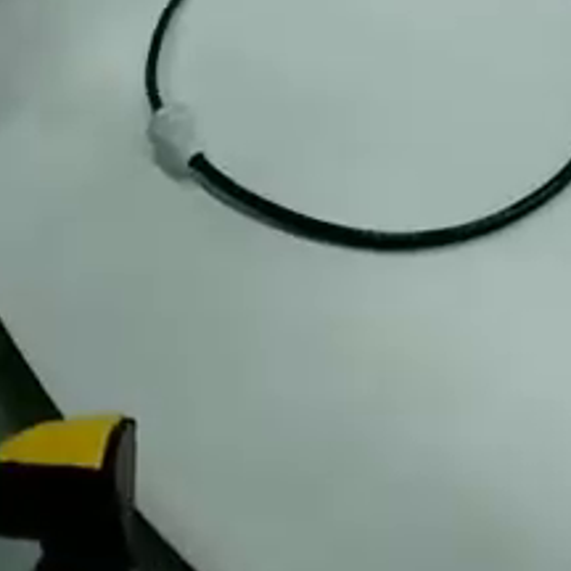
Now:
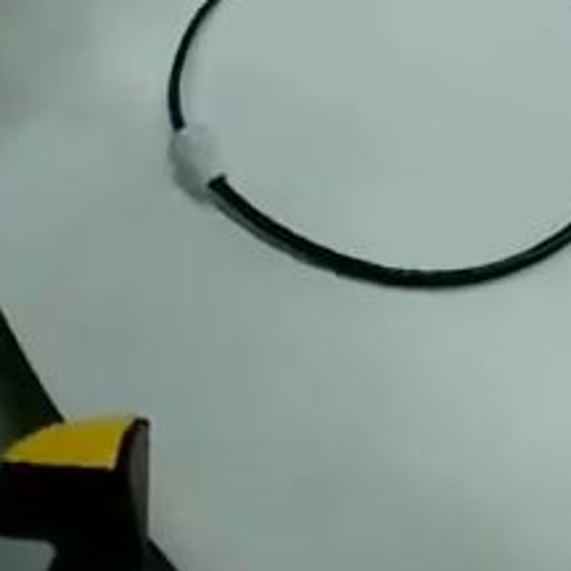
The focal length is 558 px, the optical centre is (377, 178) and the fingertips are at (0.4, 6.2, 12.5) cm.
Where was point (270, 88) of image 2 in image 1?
[247, 64]
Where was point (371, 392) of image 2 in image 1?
[355, 359]
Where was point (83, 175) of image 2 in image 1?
[65, 164]
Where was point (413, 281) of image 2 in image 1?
[394, 244]
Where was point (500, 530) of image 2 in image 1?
[491, 498]
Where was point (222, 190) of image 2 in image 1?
[201, 167]
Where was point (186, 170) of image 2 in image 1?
[165, 149]
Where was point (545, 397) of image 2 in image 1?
[531, 360]
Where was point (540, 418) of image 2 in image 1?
[527, 380]
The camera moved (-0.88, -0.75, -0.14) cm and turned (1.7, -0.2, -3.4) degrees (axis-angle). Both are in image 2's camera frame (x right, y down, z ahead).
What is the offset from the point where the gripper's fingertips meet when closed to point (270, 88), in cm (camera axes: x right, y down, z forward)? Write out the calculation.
In image 1: (247, 64)
Lens distortion: too large to triangulate
Estimated depth ≈ 28.8 cm
Right of the camera ≈ -5.6 cm
Down from the camera ≈ -4.8 cm
Offset = (right, down, depth) − fingertips = (-5.6, -4.8, 28.8) − (0.4, 6.2, 12.5) = (-6.0, -11.0, 16.3) cm
Between the fingers? no
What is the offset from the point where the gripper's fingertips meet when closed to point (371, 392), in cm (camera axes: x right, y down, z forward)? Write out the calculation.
In image 1: (355, 359)
Lens distortion: small
Corrected for the turn = (355, 359) rotated by (-1.7, 0.2, 3.4) degrees = (345, 376)
Disparity in x = 345 − 371 = -26 px
Pixels from centre = 345 − 377 = -32 px
Depth = (focal length × move right − pixels from centre × move ahead) / disparity = (558 × (-0.88) − (-32) × (-0.14)) / (-26) = (-491.04 − 4.48) / (-26) = -495.52 / (-26) = 19.1 cm
Right of the camera ≈ -0.2 cm
Down from the camera ≈ 7.7 cm
Offset = (right, down, depth) − fingertips = (-0.2, 7.7, 19.1) − (0.4, 6.2, 12.5) = (-0.6, 1.5, 6.6) cm
Between the fingers? no
